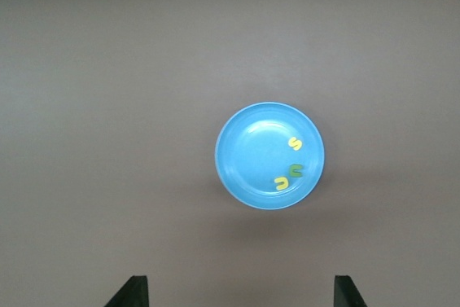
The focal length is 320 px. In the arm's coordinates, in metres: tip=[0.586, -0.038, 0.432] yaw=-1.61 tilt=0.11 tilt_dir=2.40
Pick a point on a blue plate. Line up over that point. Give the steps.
Blue plate: at (269, 151)
Going straight down, the gripper lands at: (273, 155)
Error right in the picture ≈ -0.007 m
Error up in the picture ≈ 0.007 m
Picture right, in the arm's axes = (cos(yaw), sin(yaw)) = (cos(-1.61), sin(-1.61)) = (-0.039, -0.999)
Picture up, in the arm's axes = (-sin(yaw), cos(yaw)) = (0.999, -0.039)
Move = error right * picture right + error up * picture up = -0.007 * (-0.039, -0.999) + 0.007 * (0.999, -0.039) = (0.007, 0.007) m
New position = tip + move = (0.586, -0.038) + (0.007, 0.007) = (0.593, -0.031) m
Length of the move = sqrt(0.007^2 + 0.007^2) = 0.010 m
Lined up to begin with (within 0.02 m)? 0.010 < 0.02, so yes
